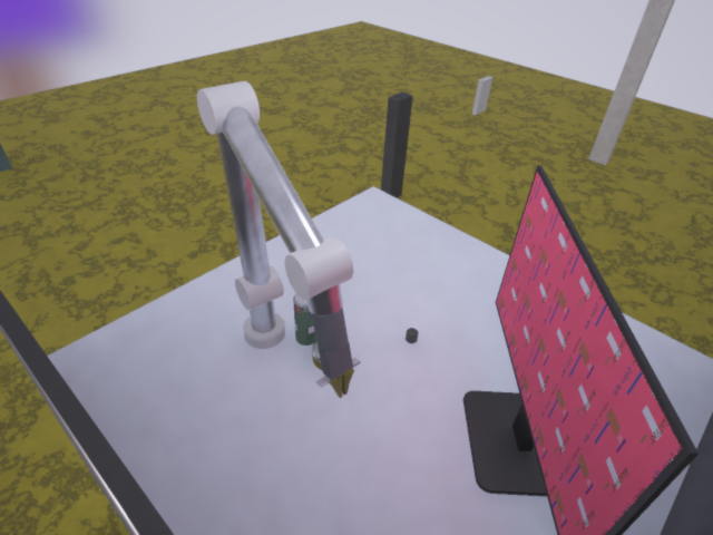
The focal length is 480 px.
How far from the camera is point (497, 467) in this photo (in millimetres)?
905

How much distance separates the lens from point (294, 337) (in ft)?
3.765

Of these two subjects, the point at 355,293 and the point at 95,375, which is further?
the point at 355,293

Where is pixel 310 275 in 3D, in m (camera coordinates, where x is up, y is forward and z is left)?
(-0.012, 0.704, 0.068)

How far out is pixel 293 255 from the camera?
714 mm

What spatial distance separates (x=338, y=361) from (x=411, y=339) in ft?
1.161

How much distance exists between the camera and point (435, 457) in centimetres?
92.6

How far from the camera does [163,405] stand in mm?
992

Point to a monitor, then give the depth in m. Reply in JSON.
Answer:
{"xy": [572, 388], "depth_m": 0.697}

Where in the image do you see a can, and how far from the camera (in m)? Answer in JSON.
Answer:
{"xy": [303, 322], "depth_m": 1.074}

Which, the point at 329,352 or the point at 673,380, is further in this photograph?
the point at 673,380

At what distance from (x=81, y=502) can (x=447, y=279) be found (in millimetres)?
1370

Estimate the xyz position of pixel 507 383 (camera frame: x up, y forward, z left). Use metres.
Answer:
(-0.258, 1.066, -0.334)

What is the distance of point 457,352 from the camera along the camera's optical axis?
3.706ft

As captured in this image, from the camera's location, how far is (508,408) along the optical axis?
1.006 meters

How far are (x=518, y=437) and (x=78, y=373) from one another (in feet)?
3.044

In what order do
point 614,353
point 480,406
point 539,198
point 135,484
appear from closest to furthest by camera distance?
point 135,484 < point 614,353 < point 539,198 < point 480,406

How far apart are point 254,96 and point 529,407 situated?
723 millimetres

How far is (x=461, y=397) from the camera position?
1.034 m
